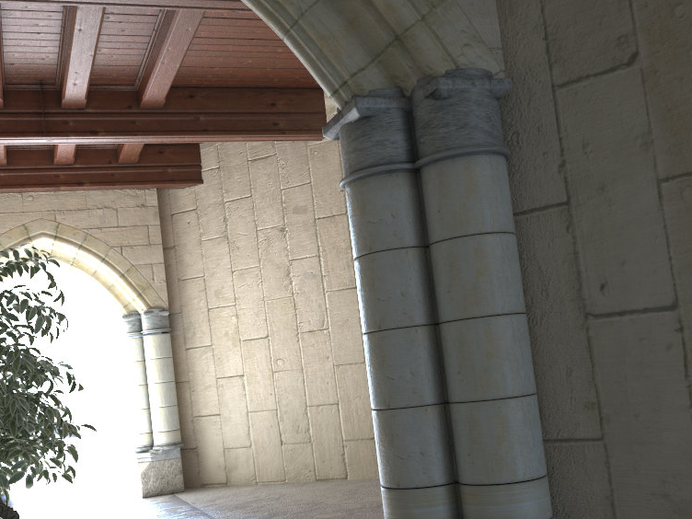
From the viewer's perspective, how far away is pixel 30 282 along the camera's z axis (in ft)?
29.8

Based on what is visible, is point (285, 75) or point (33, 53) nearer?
point (33, 53)

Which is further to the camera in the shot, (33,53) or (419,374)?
(33,53)

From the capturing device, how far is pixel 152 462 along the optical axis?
742 centimetres

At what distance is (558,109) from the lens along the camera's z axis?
2.44 meters

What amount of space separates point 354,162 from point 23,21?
11.5 feet

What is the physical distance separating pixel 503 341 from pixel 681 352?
454mm

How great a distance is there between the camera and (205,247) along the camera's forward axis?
7.91 meters

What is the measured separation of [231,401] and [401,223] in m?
5.59

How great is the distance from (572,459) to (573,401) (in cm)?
17

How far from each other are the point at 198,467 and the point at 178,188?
2.74m

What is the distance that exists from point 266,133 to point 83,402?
14.0 ft

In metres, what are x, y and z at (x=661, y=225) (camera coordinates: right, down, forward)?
(0.84, -0.09, 2.24)

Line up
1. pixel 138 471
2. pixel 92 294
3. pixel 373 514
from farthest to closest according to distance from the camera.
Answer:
pixel 92 294, pixel 138 471, pixel 373 514

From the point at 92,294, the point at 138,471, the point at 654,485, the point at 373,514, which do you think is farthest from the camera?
the point at 92,294

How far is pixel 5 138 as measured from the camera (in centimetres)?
594

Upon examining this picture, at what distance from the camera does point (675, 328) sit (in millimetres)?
2204

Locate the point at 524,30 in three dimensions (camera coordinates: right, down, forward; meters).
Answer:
(0.53, -0.67, 2.52)

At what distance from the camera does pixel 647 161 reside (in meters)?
2.28

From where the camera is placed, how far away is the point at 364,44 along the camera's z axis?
249 cm

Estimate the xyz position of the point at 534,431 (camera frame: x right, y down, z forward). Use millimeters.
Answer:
(526, 481, 2286)

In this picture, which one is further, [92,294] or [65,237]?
[92,294]

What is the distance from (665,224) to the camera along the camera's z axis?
224 cm
